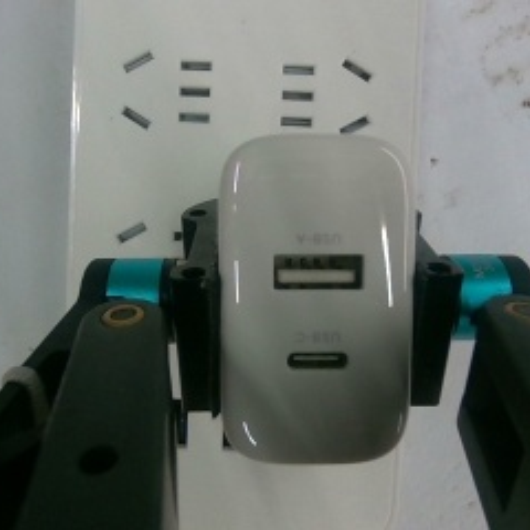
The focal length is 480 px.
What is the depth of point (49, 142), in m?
0.148
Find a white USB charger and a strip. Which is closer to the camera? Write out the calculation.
White USB charger: pixel (312, 332), depth ≈ 8.7 cm
Strip: pixel (122, 142), depth ≈ 11.9 cm
Depths: 8.7 < 11.9
Closer to the camera: white USB charger
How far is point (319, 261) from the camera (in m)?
0.086
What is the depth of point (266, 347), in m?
0.088
